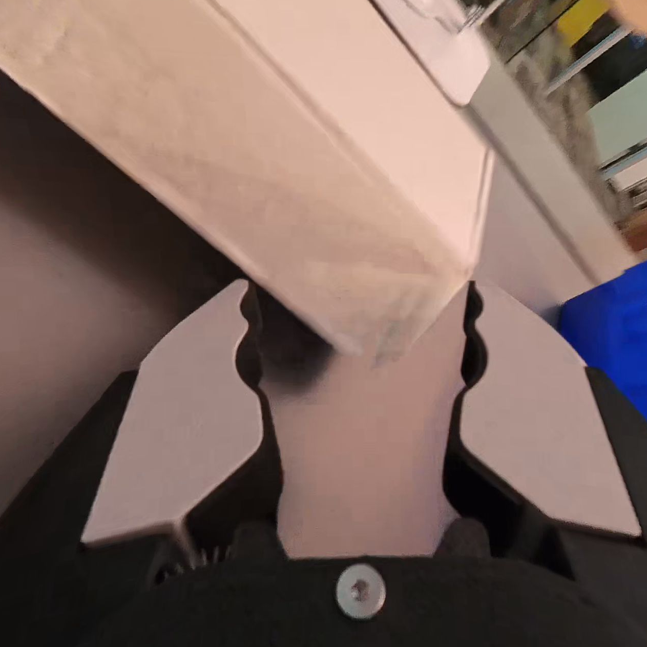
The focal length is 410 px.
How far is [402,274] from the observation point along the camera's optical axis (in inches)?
5.29

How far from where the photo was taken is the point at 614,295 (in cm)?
27.9

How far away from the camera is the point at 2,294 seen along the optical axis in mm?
120

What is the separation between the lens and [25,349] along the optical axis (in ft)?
0.393

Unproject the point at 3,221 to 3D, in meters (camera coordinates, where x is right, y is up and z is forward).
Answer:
(-0.088, 0.030, 0.126)

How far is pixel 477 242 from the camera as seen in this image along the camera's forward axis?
15.0 centimetres

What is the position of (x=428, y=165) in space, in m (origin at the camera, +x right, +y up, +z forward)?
(0.041, 0.060, 0.149)

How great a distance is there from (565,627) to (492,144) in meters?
0.386

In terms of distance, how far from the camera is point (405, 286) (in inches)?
5.36

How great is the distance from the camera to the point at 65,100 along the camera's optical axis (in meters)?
0.111

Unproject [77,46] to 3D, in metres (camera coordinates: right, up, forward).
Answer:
(-0.060, 0.070, 0.107)

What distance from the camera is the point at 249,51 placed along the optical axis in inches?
4.40

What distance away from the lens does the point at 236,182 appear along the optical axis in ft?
0.395

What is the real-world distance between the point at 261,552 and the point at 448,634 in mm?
26

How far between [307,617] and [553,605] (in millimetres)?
29
